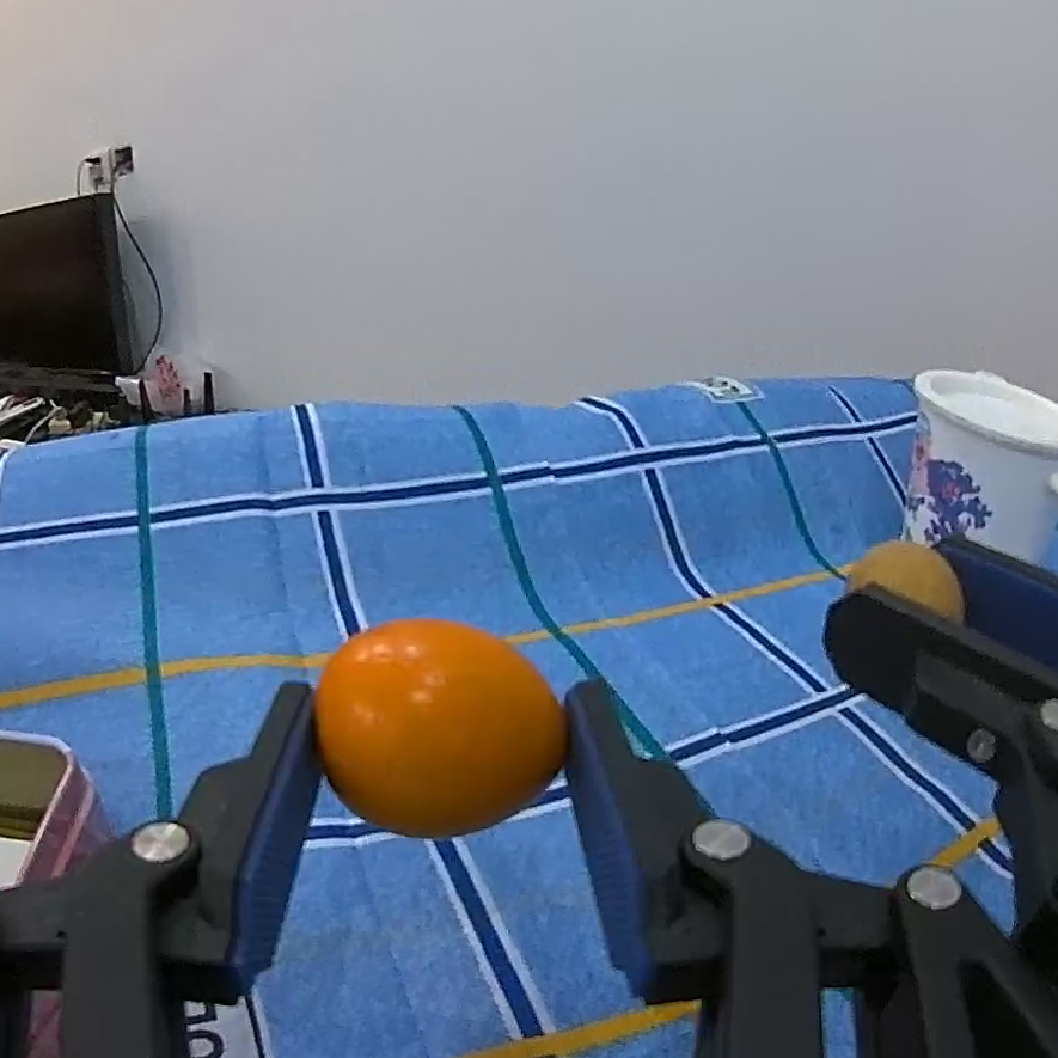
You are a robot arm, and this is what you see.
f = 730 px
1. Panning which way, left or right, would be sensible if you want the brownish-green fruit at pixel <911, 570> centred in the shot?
right
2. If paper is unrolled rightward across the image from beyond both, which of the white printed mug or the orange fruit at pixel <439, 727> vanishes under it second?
the white printed mug
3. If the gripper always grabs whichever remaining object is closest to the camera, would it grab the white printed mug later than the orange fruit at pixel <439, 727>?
yes
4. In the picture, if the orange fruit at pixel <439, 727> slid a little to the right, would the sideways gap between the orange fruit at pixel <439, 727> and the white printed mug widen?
no
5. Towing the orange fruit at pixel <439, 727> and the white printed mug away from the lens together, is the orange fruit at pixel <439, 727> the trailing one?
yes
